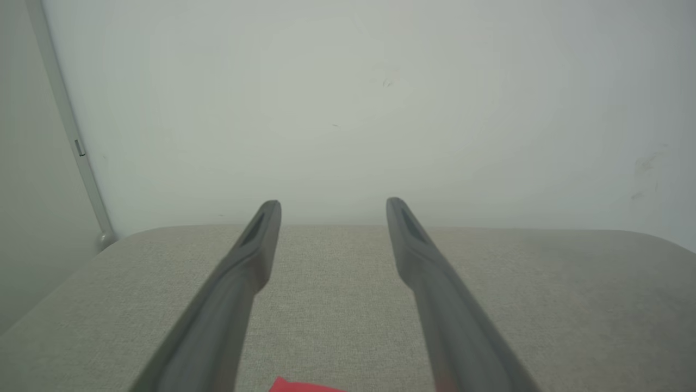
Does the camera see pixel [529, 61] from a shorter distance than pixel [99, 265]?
No
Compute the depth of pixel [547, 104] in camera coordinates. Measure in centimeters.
Approximately 58.9 centimetres.
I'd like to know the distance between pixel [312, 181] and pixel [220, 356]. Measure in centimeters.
They're about 58.0 centimetres apart.
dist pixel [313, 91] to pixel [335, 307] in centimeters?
It comes to 42.3 centimetres.
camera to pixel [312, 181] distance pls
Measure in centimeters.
I'd estimate 63.1 centimetres.
